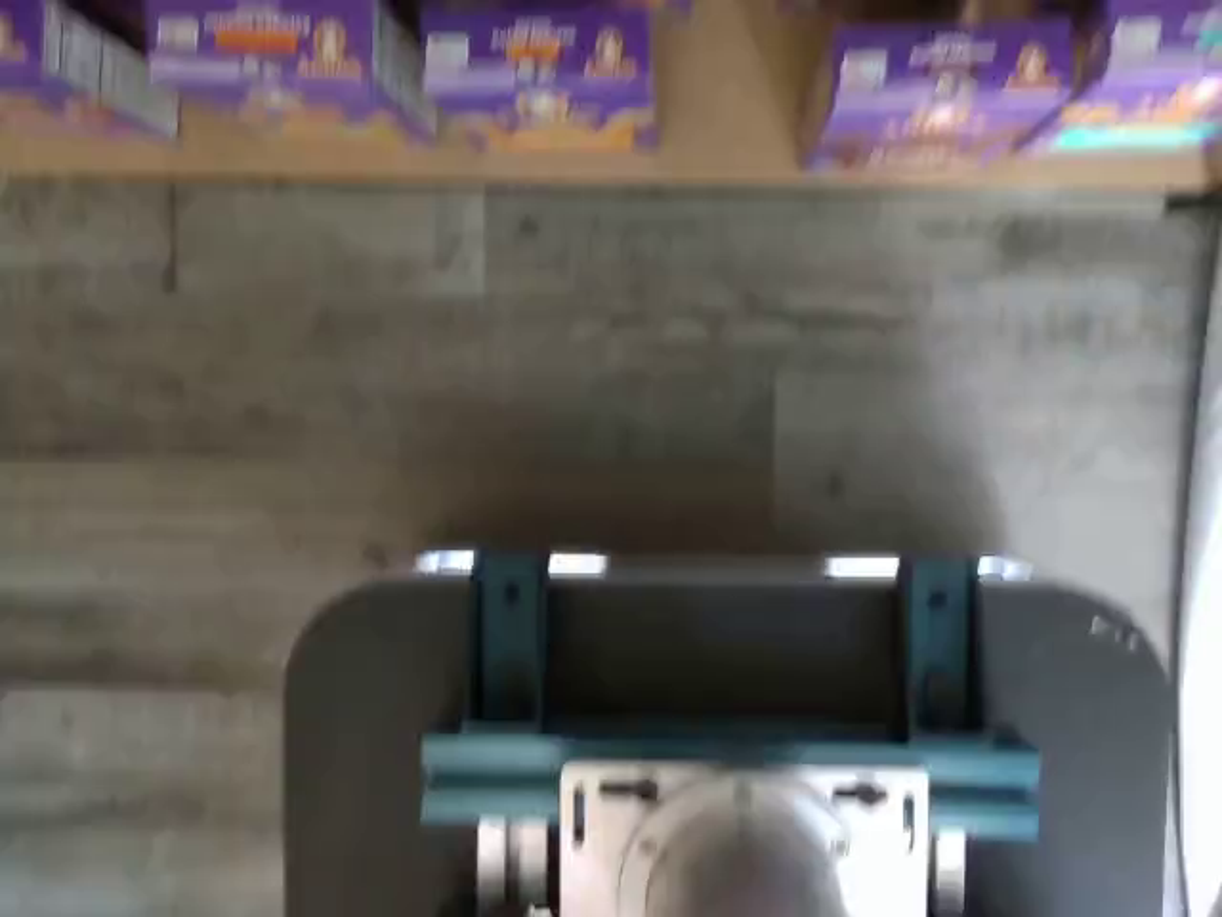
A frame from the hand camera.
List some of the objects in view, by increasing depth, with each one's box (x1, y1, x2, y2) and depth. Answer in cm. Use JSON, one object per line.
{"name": "purple snack box", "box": [808, 19, 1075, 168], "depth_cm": 67.3}
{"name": "purple snack box", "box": [422, 8, 657, 151], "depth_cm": 68.5}
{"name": "purple snack box", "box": [1033, 0, 1222, 155], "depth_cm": 68.6}
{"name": "purple snack box", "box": [147, 0, 437, 139], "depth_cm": 69.5}
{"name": "purple snack box", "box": [0, 0, 178, 138], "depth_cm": 73.3}
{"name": "wooden shelf", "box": [0, 0, 1218, 193], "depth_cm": 86.6}

